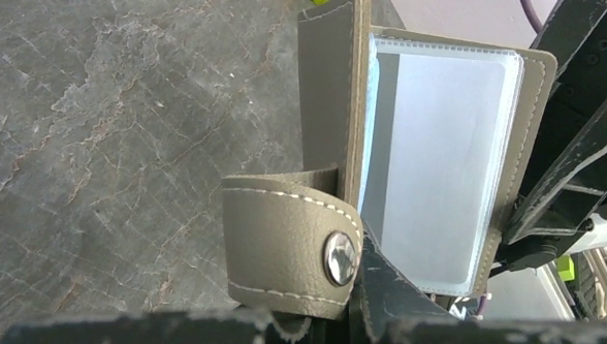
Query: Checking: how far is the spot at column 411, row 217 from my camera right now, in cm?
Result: Maybe 16.7 centimetres.
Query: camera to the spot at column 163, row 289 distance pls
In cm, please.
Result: I'd estimate 24.4 centimetres.
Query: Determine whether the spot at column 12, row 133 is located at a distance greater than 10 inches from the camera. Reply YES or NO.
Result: NO
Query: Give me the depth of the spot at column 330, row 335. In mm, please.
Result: Estimated at 77 millimetres.
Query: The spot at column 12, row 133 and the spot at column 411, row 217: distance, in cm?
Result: Approximately 18.3 centimetres.
